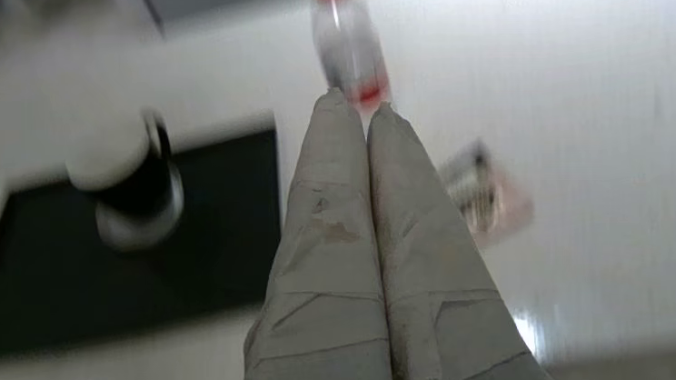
Question: Which is closer: the spot at [87, 1], the bottle at [348, 44]?
Answer: The bottle at [348, 44].

Question: Determine whether the spot at [206, 0] or the spot at [73, 301] is closer to the camera.
Answer: The spot at [73, 301].

Question: Is the distance from the camera to the spot at [141, 215] smaller than the distance from the camera to the spot at [36, 174]? Return a boolean.
Answer: True

Question: Estimate the distance from the camera to the spot at [151, 342]. Roughly is fine.
Answer: Approx. 554 mm.

Question: Please compute the straight-line distance between the spot at [206, 0] and the bottle at [348, 44]. Roughly is fine.
Answer: Approx. 1628 mm.

